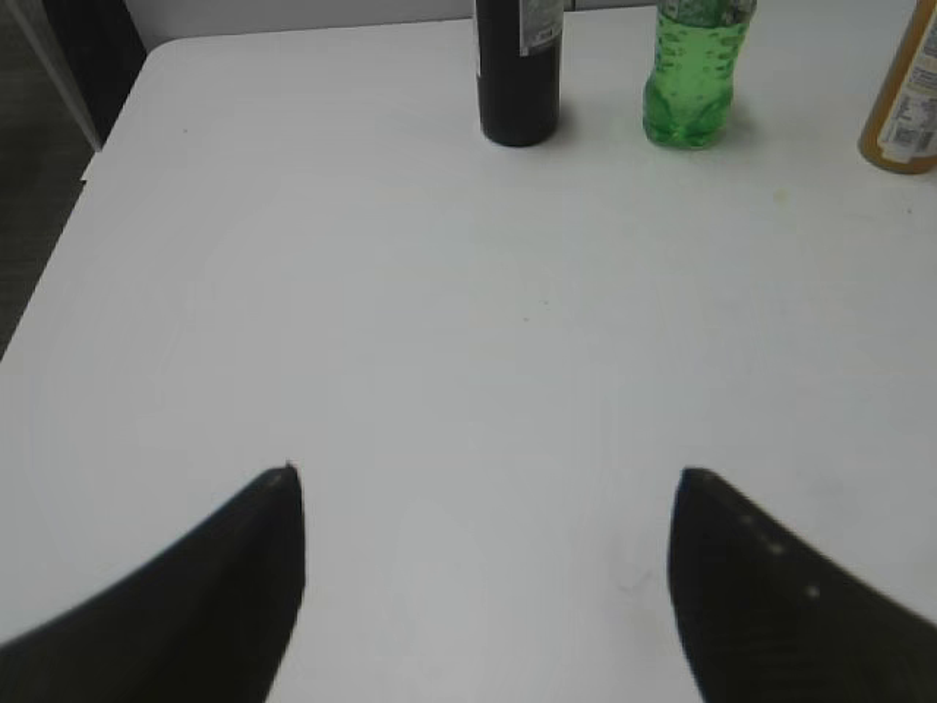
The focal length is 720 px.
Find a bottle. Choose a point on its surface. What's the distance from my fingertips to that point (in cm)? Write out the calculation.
Where the fingertips would meet: pixel (485, 525), depth ≈ 12.0 cm
Bottle: pixel (519, 32), depth ≈ 46.7 cm
Forward = object depth - fingertip depth = 46.7 - 12.0 = 34.7 cm
Right of the fingertips ≈ 2.8 cm
Down from the fingertips ≈ -22.6 cm
Straight-line distance = √(forward² + right² + down²) = √(34.7² + 2.8² + (-22.6)²) = 41.5 cm
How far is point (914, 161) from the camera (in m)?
0.476
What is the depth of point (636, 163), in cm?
51.9
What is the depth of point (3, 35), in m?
2.256
